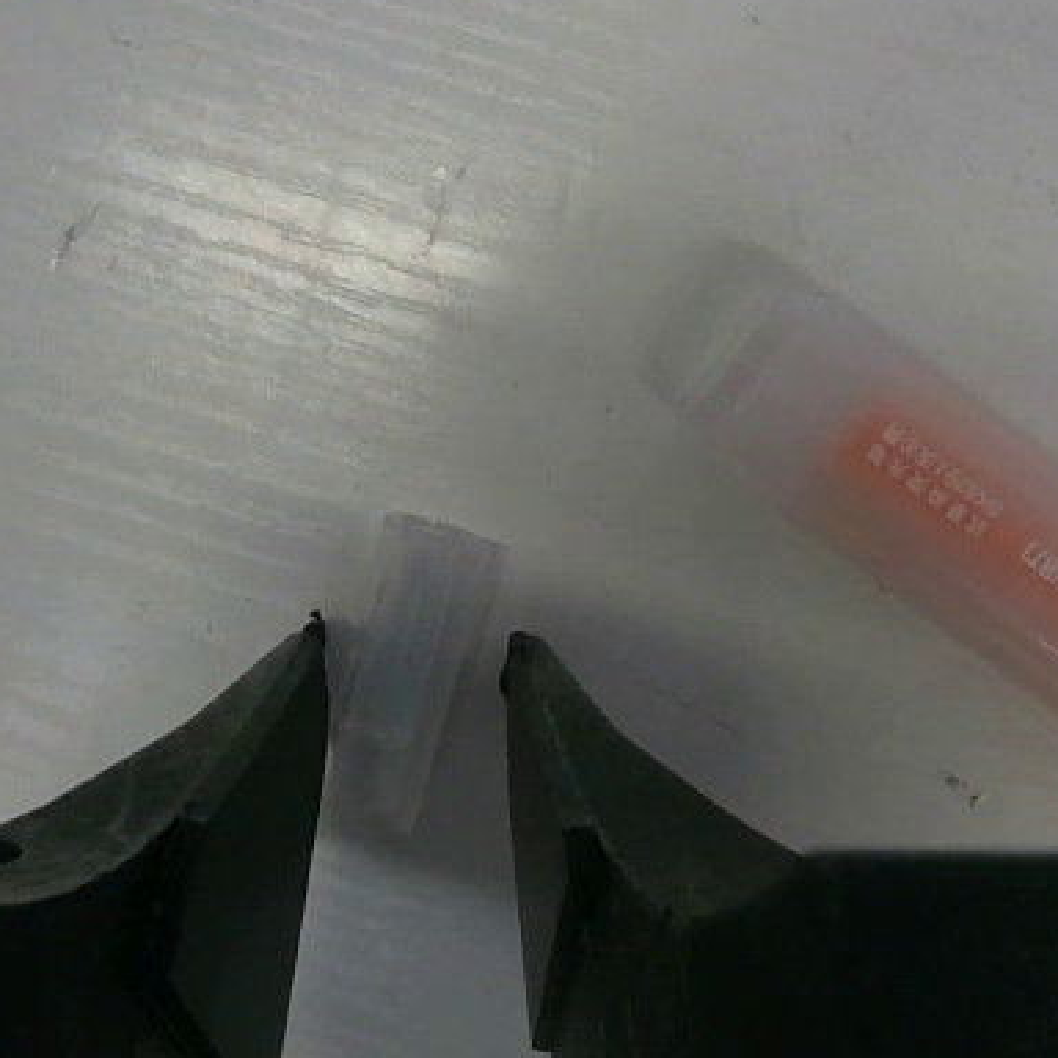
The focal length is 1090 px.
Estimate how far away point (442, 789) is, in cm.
15.1
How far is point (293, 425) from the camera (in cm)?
14.4
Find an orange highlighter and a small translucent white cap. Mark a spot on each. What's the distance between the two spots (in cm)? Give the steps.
Orange highlighter: pixel (1009, 557), depth ≈ 12.8 cm
Small translucent white cap: pixel (422, 643), depth ≈ 14.8 cm
Offset across the image ≈ 7.1 cm
Depth offset = 14.8 - 12.8 = 2.0 cm
Straight-line distance = √(offset across the image² + depth offset²) = √(7.1² + 2.0²) = 7.4 cm
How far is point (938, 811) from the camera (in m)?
0.147
